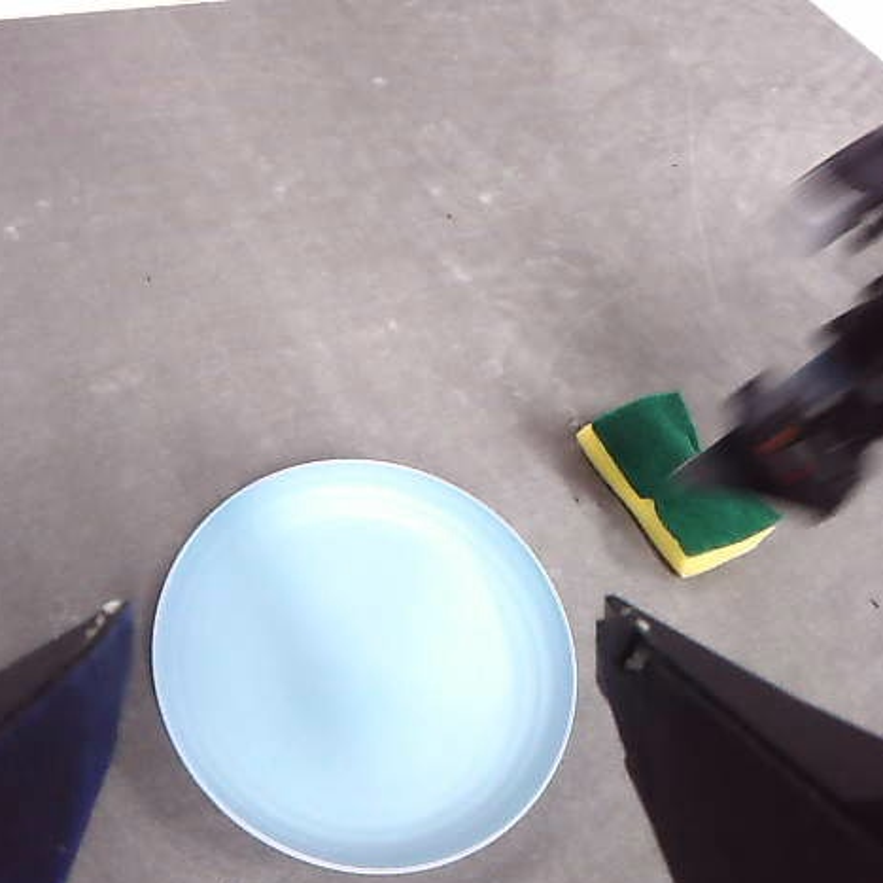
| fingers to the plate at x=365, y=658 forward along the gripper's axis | 0.245 metres |
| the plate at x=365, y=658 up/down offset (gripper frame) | down by 0.169 metres |
